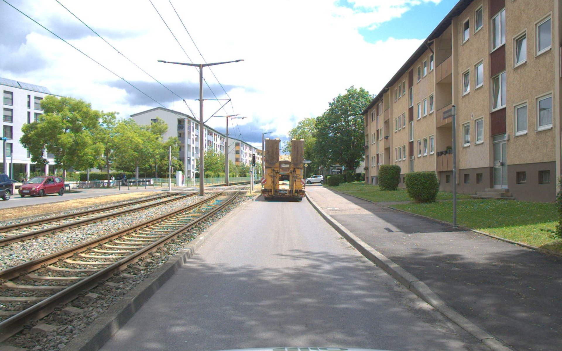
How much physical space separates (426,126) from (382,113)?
1674cm

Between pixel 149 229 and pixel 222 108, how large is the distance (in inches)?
926

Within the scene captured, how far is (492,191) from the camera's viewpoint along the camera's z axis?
2223 centimetres

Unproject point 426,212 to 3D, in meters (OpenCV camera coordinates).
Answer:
(4.68, 1.26, 15.67)

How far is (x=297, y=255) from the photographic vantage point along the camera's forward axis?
8794 millimetres

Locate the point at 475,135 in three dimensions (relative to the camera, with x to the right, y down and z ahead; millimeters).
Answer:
(9971, -1853, 24783)

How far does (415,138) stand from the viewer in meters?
37.9

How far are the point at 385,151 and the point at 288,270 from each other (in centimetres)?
4489

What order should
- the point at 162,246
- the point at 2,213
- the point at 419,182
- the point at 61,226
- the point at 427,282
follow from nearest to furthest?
1. the point at 427,282
2. the point at 162,246
3. the point at 61,226
4. the point at 2,213
5. the point at 419,182

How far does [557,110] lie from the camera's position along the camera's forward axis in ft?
53.9

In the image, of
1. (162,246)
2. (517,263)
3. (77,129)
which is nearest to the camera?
(517,263)

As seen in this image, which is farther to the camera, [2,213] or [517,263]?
[2,213]

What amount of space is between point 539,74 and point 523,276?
46.8 feet

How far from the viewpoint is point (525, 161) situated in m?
19.2

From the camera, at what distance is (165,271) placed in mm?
6539

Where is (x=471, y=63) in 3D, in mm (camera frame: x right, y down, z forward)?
(9986, -5605, 25349)

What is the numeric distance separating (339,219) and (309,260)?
6.90m

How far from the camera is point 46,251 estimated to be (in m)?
9.72

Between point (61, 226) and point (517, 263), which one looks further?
point (61, 226)

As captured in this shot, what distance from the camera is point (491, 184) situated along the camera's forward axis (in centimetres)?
2285

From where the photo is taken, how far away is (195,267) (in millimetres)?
7559

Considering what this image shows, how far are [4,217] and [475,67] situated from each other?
22457 mm
